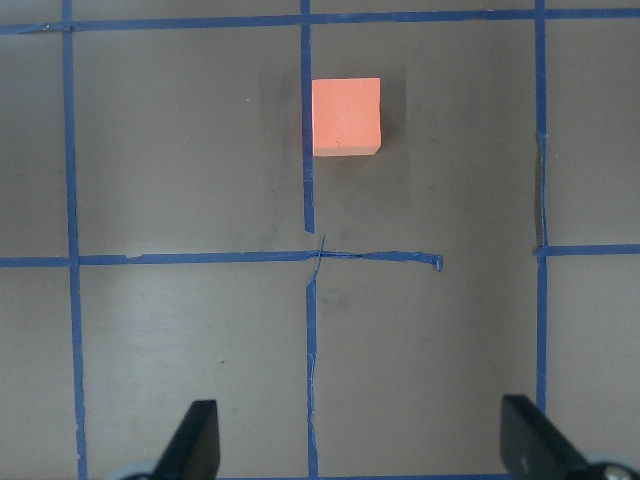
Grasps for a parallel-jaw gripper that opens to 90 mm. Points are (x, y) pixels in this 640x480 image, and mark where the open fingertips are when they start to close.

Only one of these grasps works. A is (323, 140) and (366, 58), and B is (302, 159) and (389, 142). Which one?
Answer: B

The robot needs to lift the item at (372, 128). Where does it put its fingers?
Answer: [[302, 122], [386, 120]]

